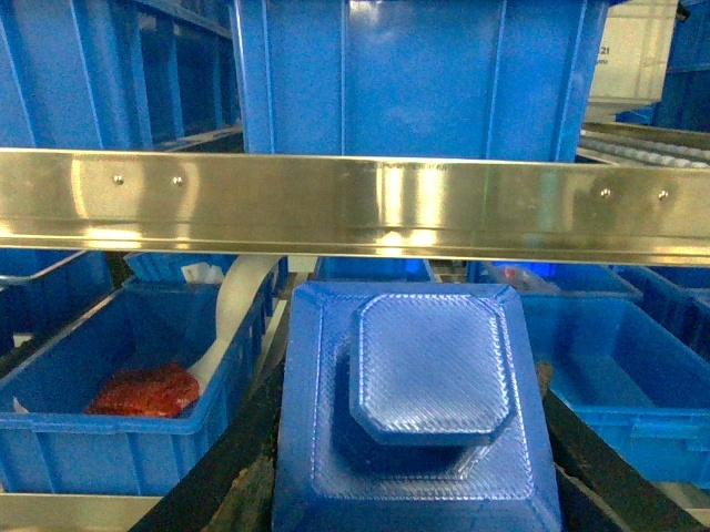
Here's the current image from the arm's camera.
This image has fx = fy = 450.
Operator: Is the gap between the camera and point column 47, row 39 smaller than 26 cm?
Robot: no
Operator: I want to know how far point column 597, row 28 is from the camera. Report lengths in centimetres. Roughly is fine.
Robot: around 38 cm
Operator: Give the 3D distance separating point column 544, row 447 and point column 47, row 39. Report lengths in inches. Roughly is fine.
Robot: around 19 in
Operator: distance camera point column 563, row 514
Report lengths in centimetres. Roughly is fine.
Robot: around 7 cm
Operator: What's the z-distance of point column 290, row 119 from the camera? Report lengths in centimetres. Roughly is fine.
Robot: around 40 cm
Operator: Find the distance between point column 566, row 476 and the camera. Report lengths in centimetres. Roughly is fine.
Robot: around 7 cm
